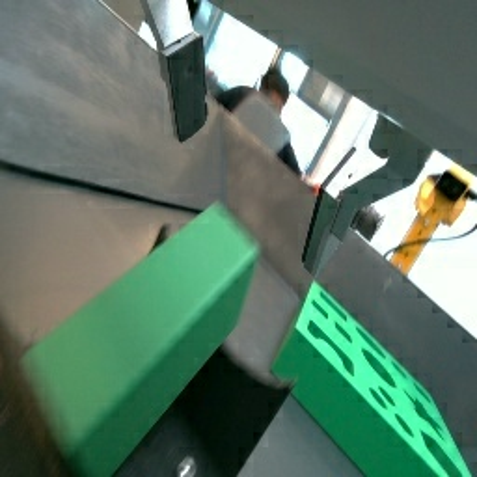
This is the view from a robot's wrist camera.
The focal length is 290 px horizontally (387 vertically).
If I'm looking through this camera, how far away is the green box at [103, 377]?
About 105 millimetres
